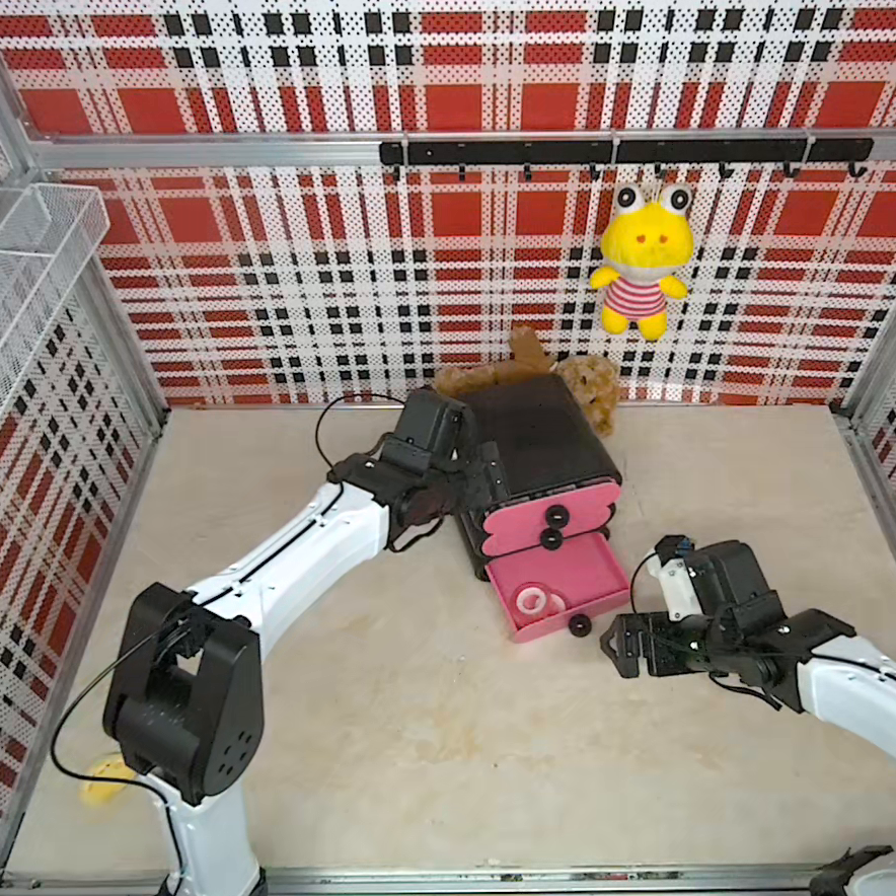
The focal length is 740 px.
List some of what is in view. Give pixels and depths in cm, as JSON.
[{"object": "top pink drawer", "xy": [594, 496], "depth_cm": 90.6}, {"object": "black drawer cabinet", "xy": [544, 444], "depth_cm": 97.1}, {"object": "brown teddy bear plush", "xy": [598, 385], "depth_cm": 115.8}, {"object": "black hook rail", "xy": [527, 152], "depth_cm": 90.3}, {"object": "yellow frog plush toy", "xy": [647, 239], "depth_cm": 93.5}]
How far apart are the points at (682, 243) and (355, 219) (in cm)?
44.1
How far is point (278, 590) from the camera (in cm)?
53.1
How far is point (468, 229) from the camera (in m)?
1.056
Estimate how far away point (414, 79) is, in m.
0.870
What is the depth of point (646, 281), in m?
1.000
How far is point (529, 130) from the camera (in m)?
0.919
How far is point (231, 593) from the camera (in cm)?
51.9
